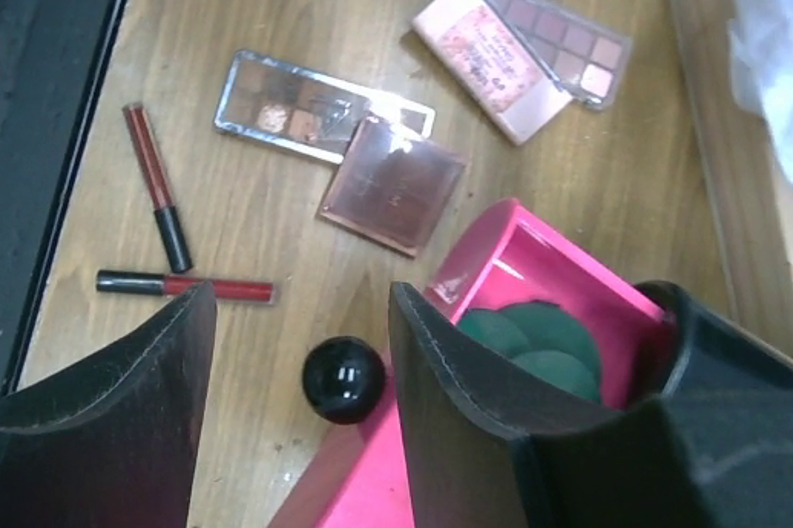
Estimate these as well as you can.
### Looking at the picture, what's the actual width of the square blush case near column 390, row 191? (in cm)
6.5

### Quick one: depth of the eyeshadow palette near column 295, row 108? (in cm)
36.9

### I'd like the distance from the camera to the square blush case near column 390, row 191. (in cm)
35.9

